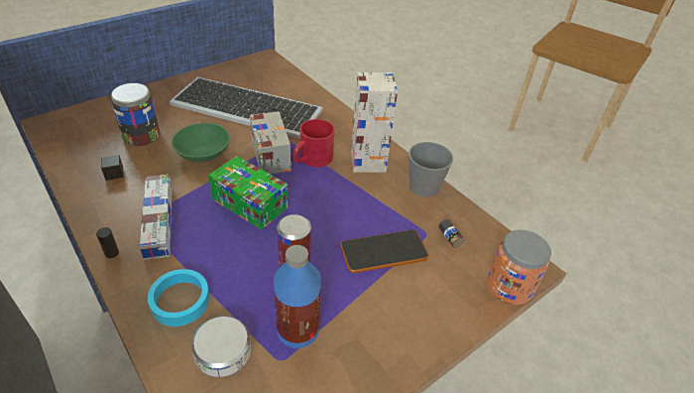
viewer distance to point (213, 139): 112.3cm
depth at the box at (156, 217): 90.1cm
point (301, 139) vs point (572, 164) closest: point (301, 139)
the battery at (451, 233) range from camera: 93.5cm
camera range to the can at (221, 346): 72.9cm
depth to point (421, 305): 84.5cm
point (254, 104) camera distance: 122.2cm
